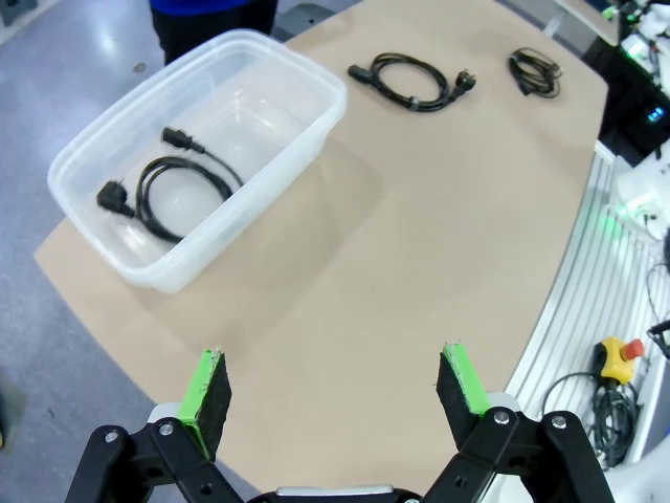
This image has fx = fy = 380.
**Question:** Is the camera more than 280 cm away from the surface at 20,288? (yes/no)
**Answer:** no

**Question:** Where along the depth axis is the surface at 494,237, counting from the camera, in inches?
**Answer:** 20.4 in

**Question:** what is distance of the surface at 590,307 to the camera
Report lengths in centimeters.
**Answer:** 67.2 cm

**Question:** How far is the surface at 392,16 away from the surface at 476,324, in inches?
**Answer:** 25.8 in

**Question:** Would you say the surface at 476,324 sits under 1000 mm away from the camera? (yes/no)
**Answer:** yes

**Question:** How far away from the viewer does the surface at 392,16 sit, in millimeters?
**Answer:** 698 mm

